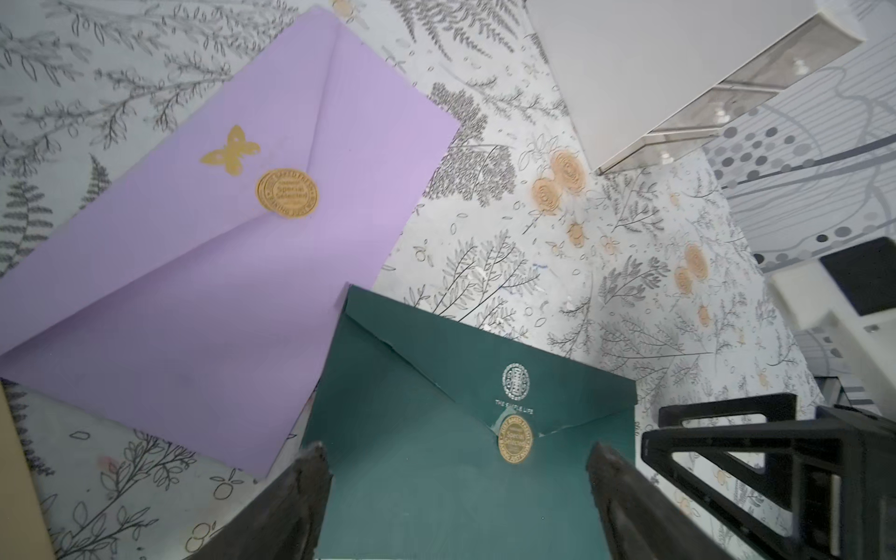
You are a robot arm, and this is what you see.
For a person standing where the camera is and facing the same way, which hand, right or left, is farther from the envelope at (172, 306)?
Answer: right
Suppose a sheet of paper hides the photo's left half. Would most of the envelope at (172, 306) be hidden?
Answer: yes
